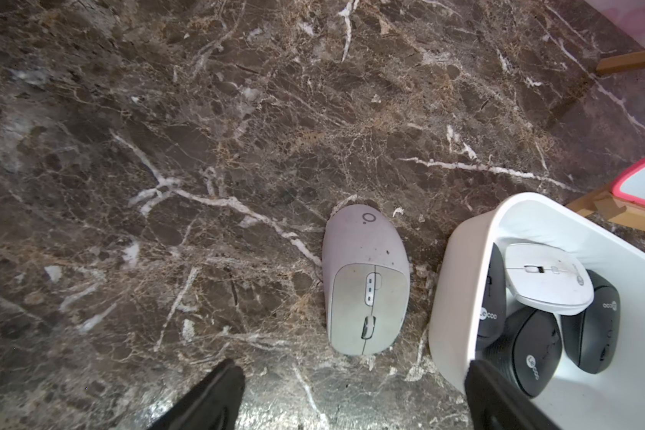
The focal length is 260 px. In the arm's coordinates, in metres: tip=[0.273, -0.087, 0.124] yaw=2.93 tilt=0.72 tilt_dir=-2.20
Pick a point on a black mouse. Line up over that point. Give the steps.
Black mouse: pixel (589, 328)
Spot straight below the gripper: (305, 323)
Error right in the picture: about 0.275 m
Error up in the picture: about -0.016 m
Picture right, in the arm's axes = (cos(yaw), sin(yaw)) = (cos(2.93), sin(2.93)) = (-0.978, 0.210)
Picture up, in the arm's axes = (-sin(yaw), cos(yaw)) = (-0.210, -0.978)
Move = error right * picture right + error up * picture up = 0.275 * (-0.978, 0.210) + (-0.016) * (-0.210, -0.978) = (-0.266, 0.073) m
Target = tip + move = (0.273, -0.087) + (-0.266, 0.073) = (0.007, -0.014) m
Length of the move = sqrt((-0.266)^2 + 0.073^2) = 0.276 m
Lined up before the move (within 0.02 m)? 0.276 >= 0.02, so no
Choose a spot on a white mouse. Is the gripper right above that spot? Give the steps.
White mouse: pixel (548, 282)
Spot straight below the gripper: (305, 323)
Error right in the picture: about 0.213 m
Error up in the picture: about 0.027 m
Picture right, in the arm's axes = (cos(yaw), sin(yaw)) = (cos(2.93), sin(2.93)) = (-0.978, 0.210)
Picture up, in the arm's axes = (-sin(yaw), cos(yaw)) = (-0.210, -0.978)
Move = error right * picture right + error up * picture up = 0.213 * (-0.978, 0.210) + 0.027 * (-0.210, -0.978) = (-0.214, 0.018) m
Target = tip + move = (0.273, -0.087) + (-0.214, 0.018) = (0.059, -0.069) m
Length of the move = sqrt((-0.214)^2 + 0.018^2) = 0.215 m
Lined up (within 0.02 m)? 0.215 >= 0.02, so no
